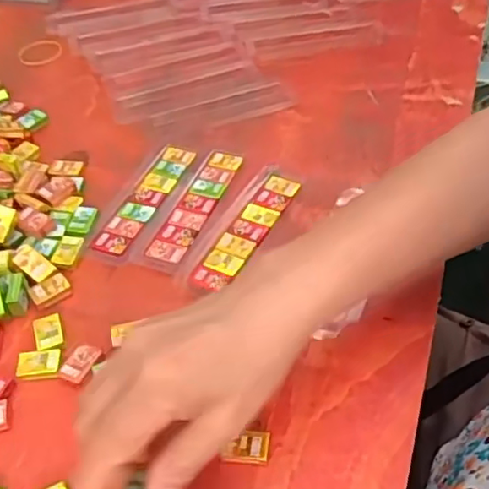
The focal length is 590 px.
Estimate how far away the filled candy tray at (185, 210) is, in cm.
43.8
